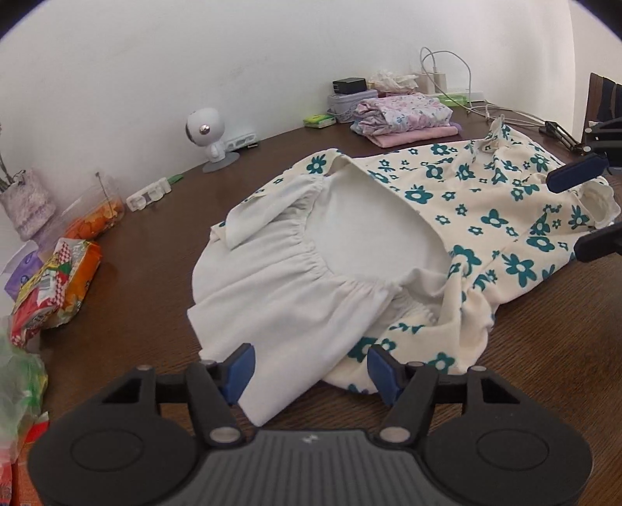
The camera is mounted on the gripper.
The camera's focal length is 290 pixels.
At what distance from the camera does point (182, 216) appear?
Point (182, 216) sits about 0.421 meters away.
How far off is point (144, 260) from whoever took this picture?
Approximately 0.361 meters.
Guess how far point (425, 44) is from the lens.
I'd say 0.522 meters.
